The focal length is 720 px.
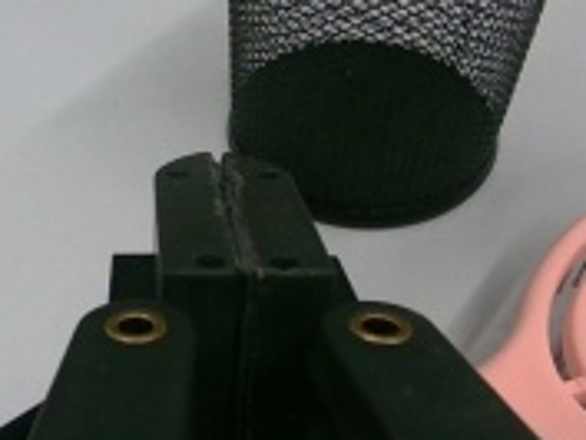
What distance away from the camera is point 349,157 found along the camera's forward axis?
0.204 metres

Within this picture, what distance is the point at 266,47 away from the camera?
0.185 meters

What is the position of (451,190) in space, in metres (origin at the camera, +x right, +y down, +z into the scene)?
(0.045, -0.008, 0.220)

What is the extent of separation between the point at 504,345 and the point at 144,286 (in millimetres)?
99

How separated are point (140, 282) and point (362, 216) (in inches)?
5.15

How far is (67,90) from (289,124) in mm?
98

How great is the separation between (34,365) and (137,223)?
5.4 centimetres

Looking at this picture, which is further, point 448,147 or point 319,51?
point 448,147

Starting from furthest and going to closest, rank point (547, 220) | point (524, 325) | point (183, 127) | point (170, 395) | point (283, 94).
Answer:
point (183, 127), point (547, 220), point (283, 94), point (524, 325), point (170, 395)

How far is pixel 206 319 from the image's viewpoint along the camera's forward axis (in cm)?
8.1

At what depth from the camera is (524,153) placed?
239 mm

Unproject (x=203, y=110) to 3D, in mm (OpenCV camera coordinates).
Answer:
(-31, -38, 248)

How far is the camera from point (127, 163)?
23.0 cm

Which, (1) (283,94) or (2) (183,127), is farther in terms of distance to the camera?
(2) (183,127)

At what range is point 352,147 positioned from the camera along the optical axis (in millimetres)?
202

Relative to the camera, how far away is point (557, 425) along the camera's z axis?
149 millimetres

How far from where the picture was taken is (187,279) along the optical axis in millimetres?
79
